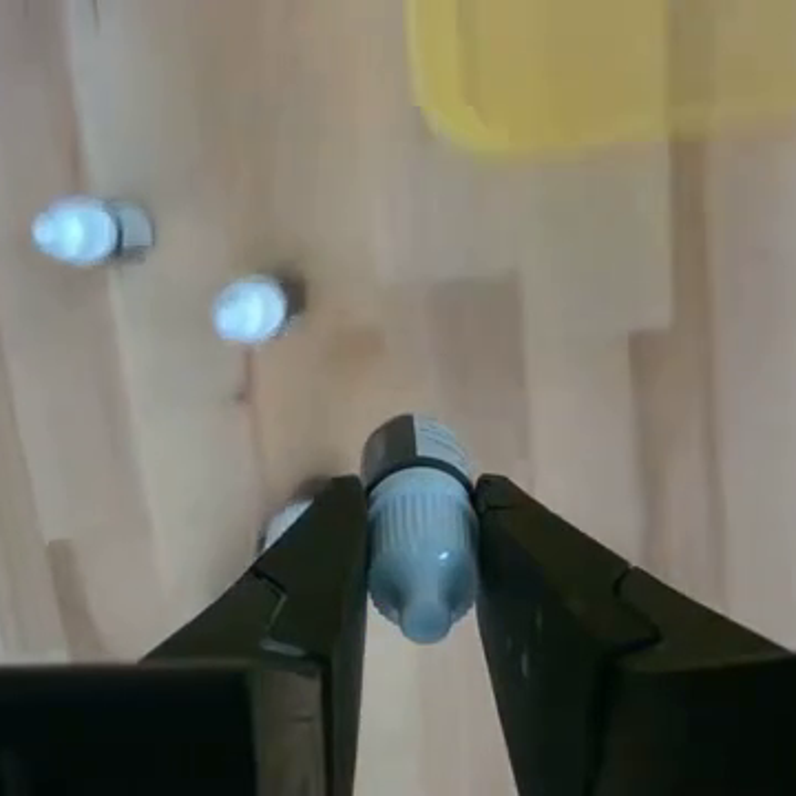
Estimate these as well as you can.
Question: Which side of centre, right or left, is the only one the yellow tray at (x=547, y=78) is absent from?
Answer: Left.

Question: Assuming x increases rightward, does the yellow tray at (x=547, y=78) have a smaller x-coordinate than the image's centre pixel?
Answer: No.

